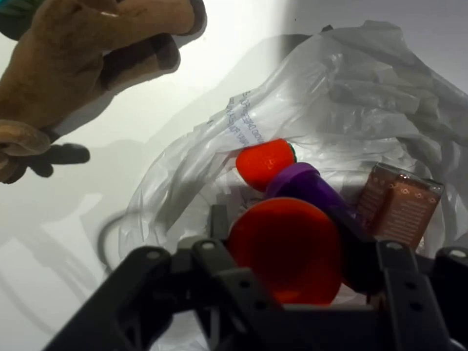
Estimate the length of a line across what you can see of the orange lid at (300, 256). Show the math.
Real size ≈ 4.8 cm
Edges: (248, 209), (338, 290)
Size in the image = sqrt((338 - 248)^2 + (290 - 209)^2) = 121 px
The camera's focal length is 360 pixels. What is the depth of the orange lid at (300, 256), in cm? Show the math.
Depth = focal length * real size / size in the image = 360 * 4.8 / 121 = 14.3 cm
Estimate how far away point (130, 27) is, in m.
0.231
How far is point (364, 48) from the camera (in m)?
0.253
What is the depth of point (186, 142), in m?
0.294
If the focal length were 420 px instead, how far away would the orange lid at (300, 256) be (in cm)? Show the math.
Depth = focal length * real size / size in the image = 420 * 4.8 / 121 = 16.7 cm
